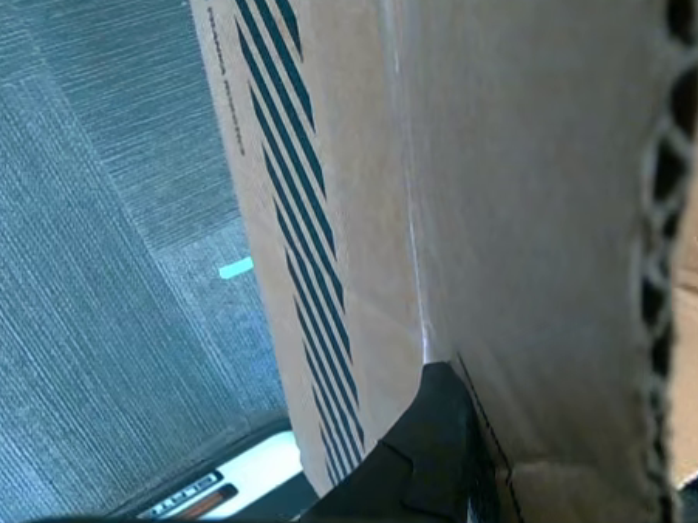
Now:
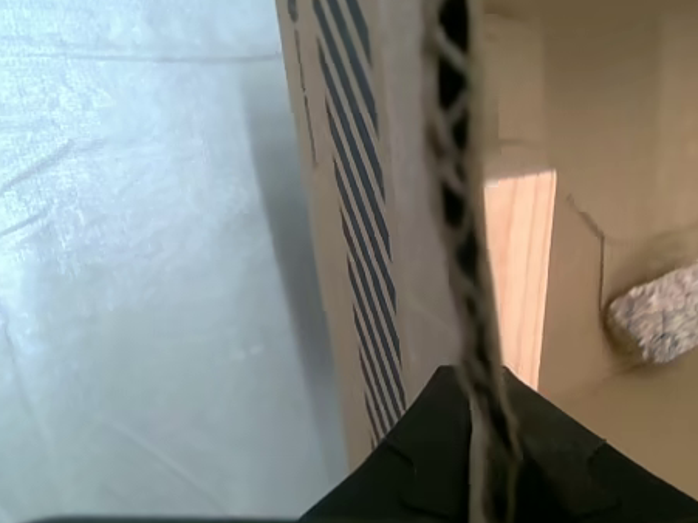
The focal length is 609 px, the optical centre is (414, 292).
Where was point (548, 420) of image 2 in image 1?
on the gripper
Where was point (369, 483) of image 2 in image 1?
on the gripper
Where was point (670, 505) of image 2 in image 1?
on the gripper
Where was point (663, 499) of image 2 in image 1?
on the gripper
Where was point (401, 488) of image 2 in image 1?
on the gripper
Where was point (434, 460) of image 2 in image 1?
on the gripper
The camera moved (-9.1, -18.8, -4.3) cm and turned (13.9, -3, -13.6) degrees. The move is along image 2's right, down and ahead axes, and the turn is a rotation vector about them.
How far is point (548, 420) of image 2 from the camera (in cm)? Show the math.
Same point in image 1: it moves with the camera, so can't triangulate
Estimated depth ≈ 8.1 cm
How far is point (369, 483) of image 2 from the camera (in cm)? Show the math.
Same point in image 1: it moves with the camera, so can't triangulate
Estimated depth ≈ 6.3 cm
